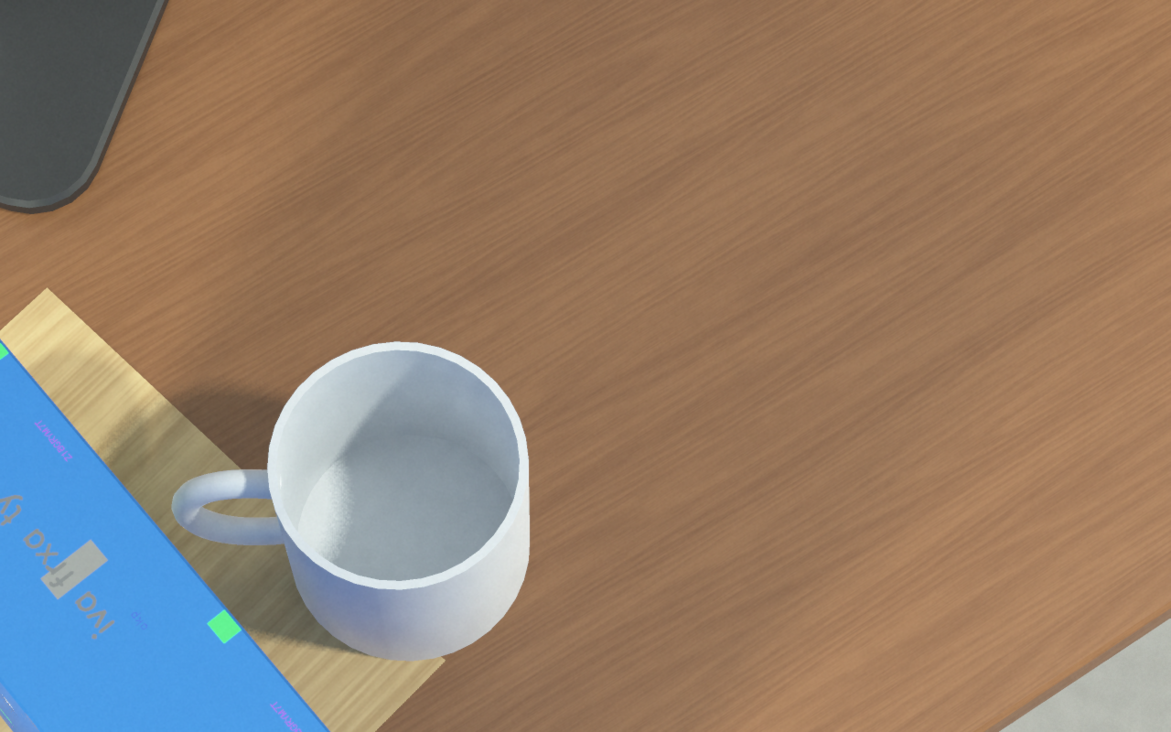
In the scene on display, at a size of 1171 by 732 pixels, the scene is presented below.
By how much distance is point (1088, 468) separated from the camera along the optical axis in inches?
44.33

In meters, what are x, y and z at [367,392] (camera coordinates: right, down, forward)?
(-0.077, 0.009, 1.071)

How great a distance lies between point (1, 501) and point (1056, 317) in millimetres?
488

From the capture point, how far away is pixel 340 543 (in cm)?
110.8

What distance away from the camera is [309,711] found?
771 mm

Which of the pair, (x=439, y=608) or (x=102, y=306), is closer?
(x=439, y=608)

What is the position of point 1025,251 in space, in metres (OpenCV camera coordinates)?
(0.167, -0.044, 1.155)

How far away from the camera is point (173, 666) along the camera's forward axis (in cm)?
77.5

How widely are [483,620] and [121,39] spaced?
10.73 inches

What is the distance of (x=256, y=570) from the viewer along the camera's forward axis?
3.635 feet

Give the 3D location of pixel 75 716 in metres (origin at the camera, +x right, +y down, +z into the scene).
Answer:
(-0.129, 0.089, 0.770)

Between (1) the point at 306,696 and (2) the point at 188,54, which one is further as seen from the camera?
(2) the point at 188,54

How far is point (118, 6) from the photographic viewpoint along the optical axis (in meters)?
1.175

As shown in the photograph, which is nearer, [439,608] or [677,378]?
[439,608]

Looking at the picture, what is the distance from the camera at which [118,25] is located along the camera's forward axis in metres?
1.172

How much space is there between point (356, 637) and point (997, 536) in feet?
0.779

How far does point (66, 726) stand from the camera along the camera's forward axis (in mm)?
769

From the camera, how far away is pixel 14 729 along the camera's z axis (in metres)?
1.043

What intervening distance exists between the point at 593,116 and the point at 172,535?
22.8 centimetres

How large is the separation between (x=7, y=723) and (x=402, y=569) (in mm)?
150

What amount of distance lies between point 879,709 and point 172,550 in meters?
0.382
